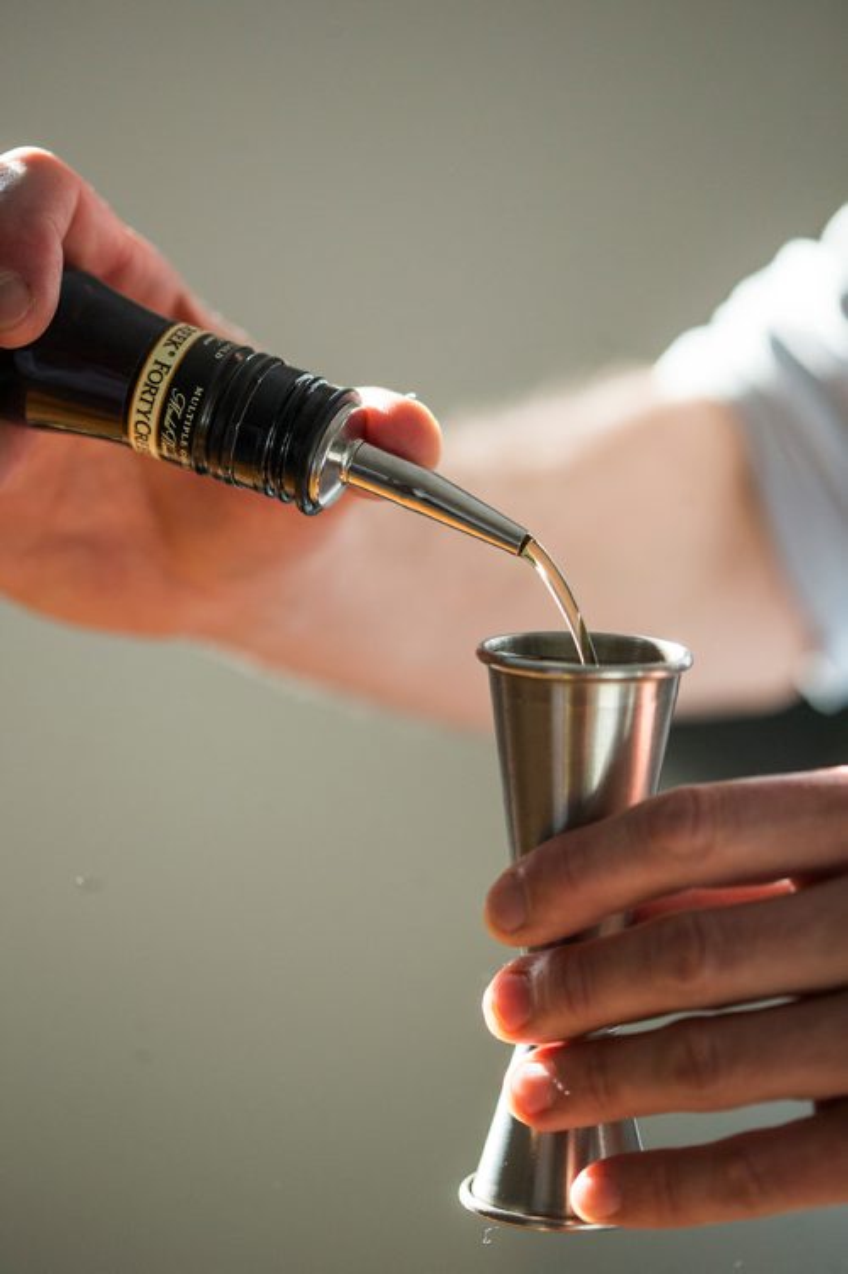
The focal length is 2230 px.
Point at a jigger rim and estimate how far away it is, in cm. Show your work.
Pixel: (569, 662)
Opposite edges: (477, 652), (691, 660)
Span in pixels = √((691 − 477)² + (660 − 652)²) = 214 px
Real span ≈ 4.2 cm
Depth = focal length × real span / span in pixels = 2230 × 4.2 / 214 = 43.8 cm
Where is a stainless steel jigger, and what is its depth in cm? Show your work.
Pixel: (546, 794)
Opposite edges: (531, 1227), (592, 637)
Span in pixels = √((592 − 531)² + (1227 − 637)²) = 593 px
Real span ≈ 11.6 cm
Depth = focal length × real span / span in pixels = 2230 × 11.6 / 593 = 43.6 cm
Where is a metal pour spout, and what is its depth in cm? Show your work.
Pixel: (428, 496)
Opposite edges: (345, 455), (526, 542)
Span in pixels = √((526 − 345)² + (542 − 455)²) = 201 px
Real span ≈ 4.0 cm
Depth = focal length × real span / span in pixels = 2230 × 4.0 / 201 = 44.4 cm
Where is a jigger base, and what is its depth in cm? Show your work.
Pixel: (518, 1215)
Opposite edges: (460, 1198), (613, 1229)
Span in pixels = √((613 − 460)² + (1229 − 1198)²) = 156 px
Real span ≈ 3.2 cm
Depth = focal length × real span / span in pixels = 2230 × 3.2 / 156 = 45.7 cm
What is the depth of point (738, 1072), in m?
0.43
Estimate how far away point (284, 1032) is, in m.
0.63
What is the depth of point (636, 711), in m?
0.42
